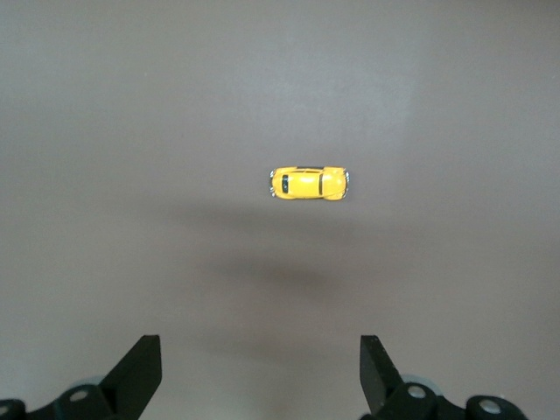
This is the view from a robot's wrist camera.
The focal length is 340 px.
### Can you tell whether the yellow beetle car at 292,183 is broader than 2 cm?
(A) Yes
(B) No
A

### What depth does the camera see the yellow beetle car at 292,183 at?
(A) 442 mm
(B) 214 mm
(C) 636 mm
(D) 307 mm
A

